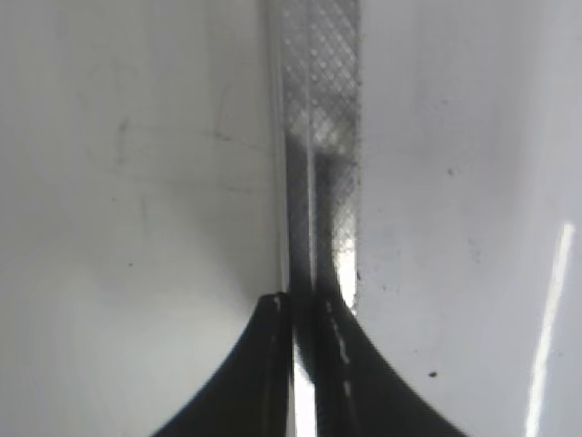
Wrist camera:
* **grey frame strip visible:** Yes
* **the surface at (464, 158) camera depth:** 4.7 inches
